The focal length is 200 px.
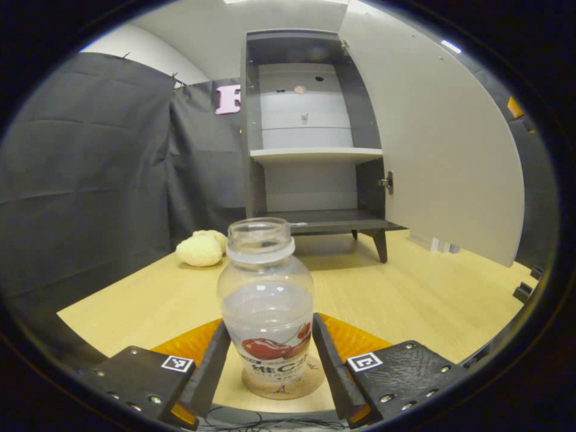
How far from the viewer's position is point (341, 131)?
73.7cm

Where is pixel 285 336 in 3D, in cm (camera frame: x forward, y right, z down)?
(9.9, 0.1, 8.6)

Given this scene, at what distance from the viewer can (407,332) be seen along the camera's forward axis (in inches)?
7.14

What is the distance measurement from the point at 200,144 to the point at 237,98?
36.1 cm

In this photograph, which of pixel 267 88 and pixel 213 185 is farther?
pixel 213 185

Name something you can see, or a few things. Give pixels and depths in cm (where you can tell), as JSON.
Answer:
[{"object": "cabinet door", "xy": [440, 138]}, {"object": "round coaster", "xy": [282, 389]}, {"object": "yellow plush toy", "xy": [202, 248]}, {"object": "bottle", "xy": [266, 312], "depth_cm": 10.0}]

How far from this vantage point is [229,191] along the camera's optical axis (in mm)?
879

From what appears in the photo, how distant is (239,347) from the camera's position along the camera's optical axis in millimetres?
105

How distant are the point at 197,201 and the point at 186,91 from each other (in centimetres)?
75.9

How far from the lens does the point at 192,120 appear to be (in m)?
0.814

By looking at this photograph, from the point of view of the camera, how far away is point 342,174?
70.6 cm

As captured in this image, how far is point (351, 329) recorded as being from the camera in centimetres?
11.1

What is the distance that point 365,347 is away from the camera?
8.9cm

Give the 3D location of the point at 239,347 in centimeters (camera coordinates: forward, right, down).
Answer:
(10.5, -3.1, 10.8)

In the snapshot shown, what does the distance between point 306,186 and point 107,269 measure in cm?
106.7

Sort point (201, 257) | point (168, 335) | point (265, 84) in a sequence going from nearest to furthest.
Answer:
point (168, 335)
point (201, 257)
point (265, 84)

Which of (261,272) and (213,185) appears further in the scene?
(213,185)

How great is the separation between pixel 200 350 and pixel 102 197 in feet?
3.333
